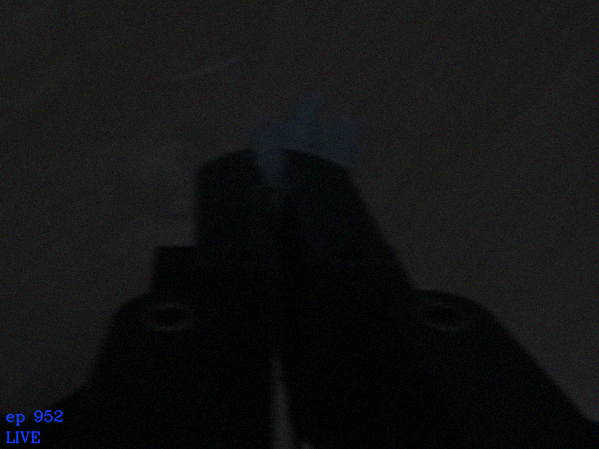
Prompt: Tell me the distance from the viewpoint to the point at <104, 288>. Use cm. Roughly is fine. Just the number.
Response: 26

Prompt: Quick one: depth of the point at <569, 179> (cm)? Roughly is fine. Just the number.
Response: 31

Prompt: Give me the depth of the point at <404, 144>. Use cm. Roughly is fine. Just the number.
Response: 31

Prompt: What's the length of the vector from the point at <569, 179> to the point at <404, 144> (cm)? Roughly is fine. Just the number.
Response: 7

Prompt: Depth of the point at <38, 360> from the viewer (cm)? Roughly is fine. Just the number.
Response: 24

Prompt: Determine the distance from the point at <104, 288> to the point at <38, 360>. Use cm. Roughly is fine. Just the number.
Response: 4

